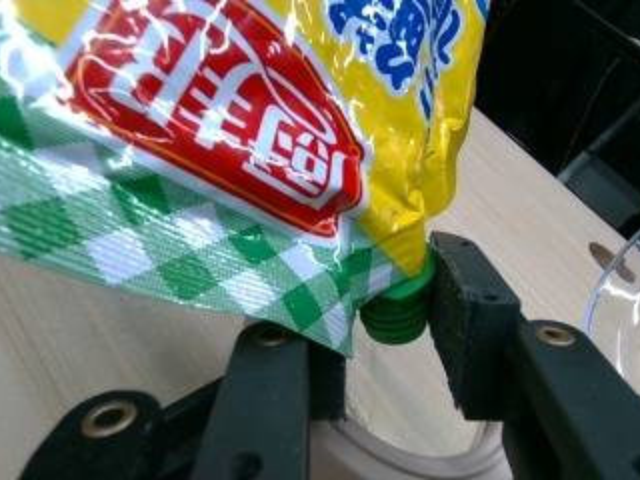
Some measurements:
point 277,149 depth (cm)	7
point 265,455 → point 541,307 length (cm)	32
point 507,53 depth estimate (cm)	181
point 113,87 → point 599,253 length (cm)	47
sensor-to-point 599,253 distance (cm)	42
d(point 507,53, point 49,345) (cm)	206
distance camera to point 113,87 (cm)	6
